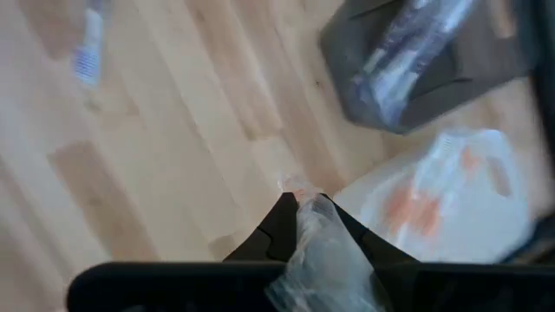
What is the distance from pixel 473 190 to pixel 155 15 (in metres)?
0.393

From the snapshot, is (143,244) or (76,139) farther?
(143,244)

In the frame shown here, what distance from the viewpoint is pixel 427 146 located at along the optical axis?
0.291 meters

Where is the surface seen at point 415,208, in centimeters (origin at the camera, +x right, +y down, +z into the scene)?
(14.8, 5.5, 30.1)

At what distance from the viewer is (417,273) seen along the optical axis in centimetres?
3.6

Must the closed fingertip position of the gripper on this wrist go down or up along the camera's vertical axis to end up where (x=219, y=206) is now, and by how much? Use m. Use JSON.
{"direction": "down", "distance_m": 0.035}

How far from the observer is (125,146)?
27.9 centimetres

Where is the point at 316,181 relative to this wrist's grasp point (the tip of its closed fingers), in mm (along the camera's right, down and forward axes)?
(35, 10, 224)

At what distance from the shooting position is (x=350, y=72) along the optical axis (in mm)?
304

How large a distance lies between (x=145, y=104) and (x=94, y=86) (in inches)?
1.86

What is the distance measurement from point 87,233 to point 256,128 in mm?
201

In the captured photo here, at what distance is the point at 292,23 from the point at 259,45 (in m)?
0.045

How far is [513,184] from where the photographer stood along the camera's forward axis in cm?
31.3

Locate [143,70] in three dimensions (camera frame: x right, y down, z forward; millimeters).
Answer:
(-133, -86, 276)

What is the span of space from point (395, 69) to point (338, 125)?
0.086 m

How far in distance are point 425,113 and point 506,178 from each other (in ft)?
0.435

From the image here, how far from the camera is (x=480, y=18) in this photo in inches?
12.43

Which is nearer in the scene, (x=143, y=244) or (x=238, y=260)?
(x=238, y=260)

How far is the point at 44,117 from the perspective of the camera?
260 millimetres

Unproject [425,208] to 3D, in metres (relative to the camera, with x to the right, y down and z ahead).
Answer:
(0.159, 0.055, 0.302)

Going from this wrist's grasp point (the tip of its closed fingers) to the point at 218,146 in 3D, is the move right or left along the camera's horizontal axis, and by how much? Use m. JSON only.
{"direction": "left", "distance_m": 0.074}

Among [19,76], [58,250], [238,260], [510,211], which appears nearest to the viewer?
[238,260]

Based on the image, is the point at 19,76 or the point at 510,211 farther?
the point at 510,211

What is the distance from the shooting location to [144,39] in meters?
0.274

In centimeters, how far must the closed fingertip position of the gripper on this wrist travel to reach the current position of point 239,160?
20.6

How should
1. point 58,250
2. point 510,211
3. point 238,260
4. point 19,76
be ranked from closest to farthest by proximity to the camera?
point 238,260 < point 19,76 < point 58,250 < point 510,211

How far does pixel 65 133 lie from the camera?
265 millimetres
